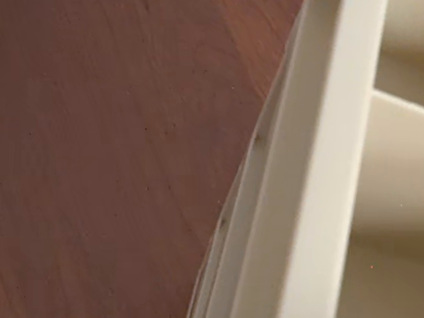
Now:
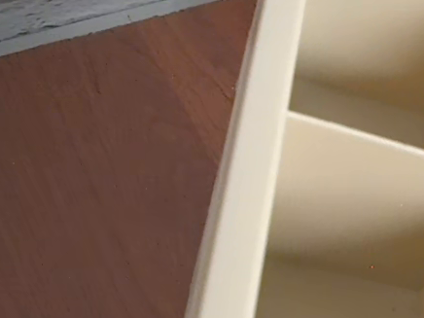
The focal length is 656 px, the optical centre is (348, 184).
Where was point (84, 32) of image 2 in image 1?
out of view
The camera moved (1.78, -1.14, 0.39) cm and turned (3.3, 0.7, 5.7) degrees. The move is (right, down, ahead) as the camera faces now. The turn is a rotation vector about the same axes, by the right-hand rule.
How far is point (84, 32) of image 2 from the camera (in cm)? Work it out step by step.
Match in image 1: out of view, so can't triangulate
Depth by eye ~ 46.4 cm
